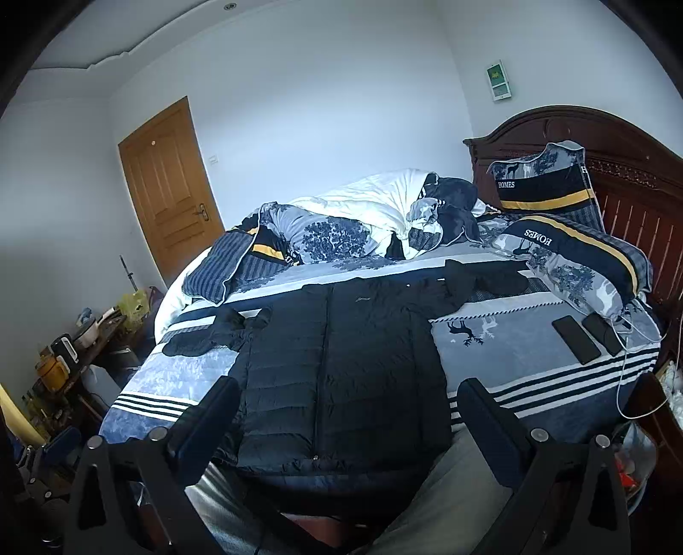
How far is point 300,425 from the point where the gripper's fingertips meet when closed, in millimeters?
378

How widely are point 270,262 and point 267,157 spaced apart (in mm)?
1265

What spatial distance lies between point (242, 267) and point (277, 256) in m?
0.185

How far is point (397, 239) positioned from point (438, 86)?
1.759 m

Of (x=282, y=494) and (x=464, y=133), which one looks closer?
(x=282, y=494)

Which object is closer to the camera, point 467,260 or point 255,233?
point 467,260

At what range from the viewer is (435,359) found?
1.764 feet

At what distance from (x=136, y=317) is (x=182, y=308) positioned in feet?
2.254

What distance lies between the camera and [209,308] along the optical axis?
1.128m

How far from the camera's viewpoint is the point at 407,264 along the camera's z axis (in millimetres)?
1027

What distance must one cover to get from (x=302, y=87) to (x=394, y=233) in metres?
1.673

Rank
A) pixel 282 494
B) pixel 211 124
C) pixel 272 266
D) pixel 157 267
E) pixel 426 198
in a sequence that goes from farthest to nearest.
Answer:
pixel 157 267 → pixel 211 124 → pixel 272 266 → pixel 426 198 → pixel 282 494

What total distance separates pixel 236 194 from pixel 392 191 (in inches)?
60.29

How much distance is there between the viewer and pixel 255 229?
1289 millimetres

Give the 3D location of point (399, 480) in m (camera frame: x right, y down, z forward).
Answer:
(0.101, 0.335, 0.403)

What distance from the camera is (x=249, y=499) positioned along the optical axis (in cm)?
38.8

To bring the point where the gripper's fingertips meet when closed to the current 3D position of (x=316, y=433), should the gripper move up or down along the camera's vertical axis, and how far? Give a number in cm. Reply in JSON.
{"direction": "down", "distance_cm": 19.7}

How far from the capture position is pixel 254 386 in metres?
0.578

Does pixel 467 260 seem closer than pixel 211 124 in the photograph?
Yes

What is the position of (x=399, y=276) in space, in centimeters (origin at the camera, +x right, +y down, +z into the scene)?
(19.6, -9.4, 95.3)

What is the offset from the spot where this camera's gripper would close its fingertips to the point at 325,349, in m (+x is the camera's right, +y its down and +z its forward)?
(-0.050, 0.078, 0.502)

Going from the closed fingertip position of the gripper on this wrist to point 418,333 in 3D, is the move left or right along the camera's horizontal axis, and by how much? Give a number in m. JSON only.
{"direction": "right", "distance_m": 0.174}

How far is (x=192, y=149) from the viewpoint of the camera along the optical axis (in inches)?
70.77

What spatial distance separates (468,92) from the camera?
60.41 inches

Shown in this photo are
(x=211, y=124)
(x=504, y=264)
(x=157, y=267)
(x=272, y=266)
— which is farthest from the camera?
(x=157, y=267)

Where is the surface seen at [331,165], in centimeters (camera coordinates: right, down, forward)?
(-12.3, -113.4, 198.6)

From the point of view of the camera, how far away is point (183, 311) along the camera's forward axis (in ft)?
4.001
